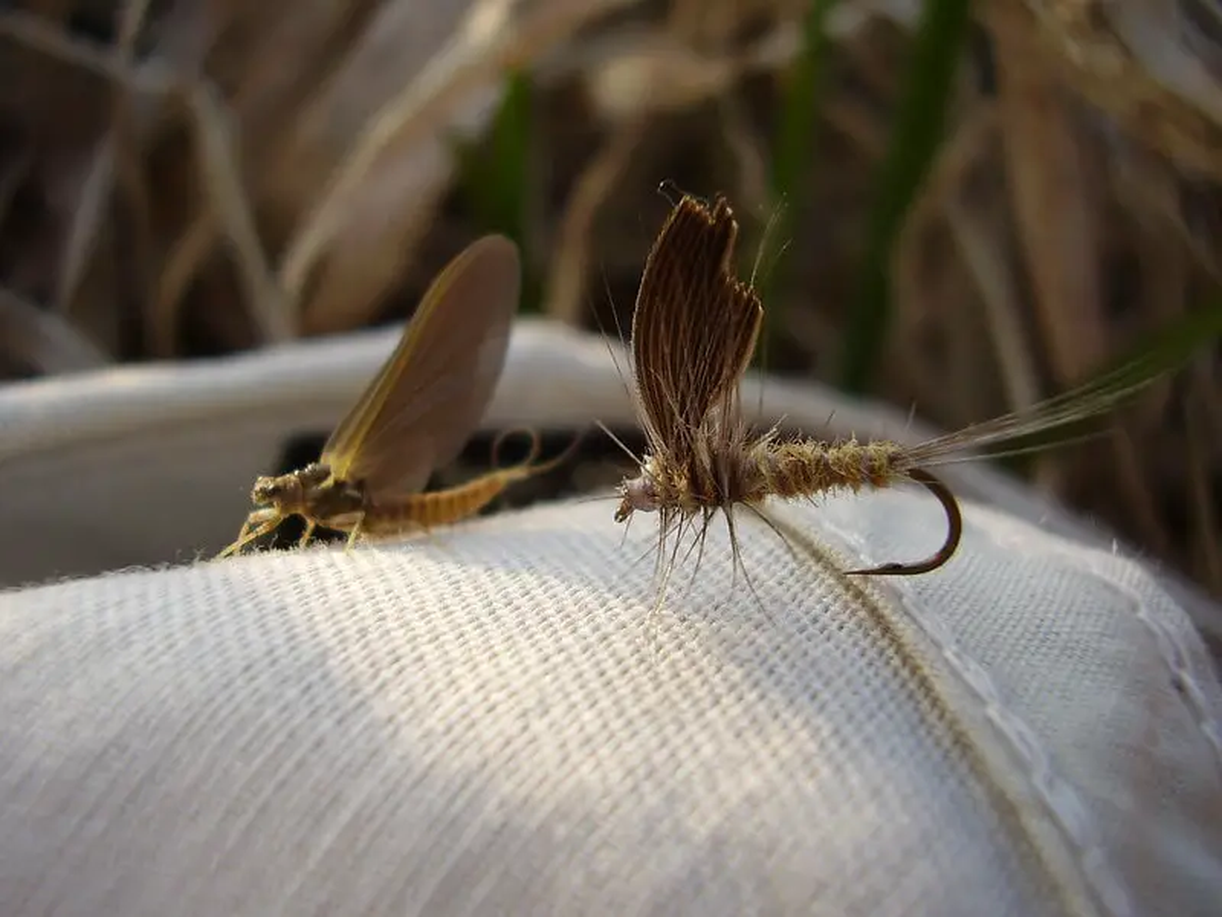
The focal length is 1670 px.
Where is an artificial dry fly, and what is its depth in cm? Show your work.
Pixel: (712, 421)
Edge pixels: (634, 356), (1102, 411)
Apparent size = sqrt((1102 - 634)^2 + (411 - 356)^2) = 471 px
Actual size ≈ 1.9 cm
Depth = focal length * actual size / apparent size = 1670 * 1.9 / 471 = 6.7 cm
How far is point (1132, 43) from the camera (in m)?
0.098
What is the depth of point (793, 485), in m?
0.066
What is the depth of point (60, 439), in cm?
7.8
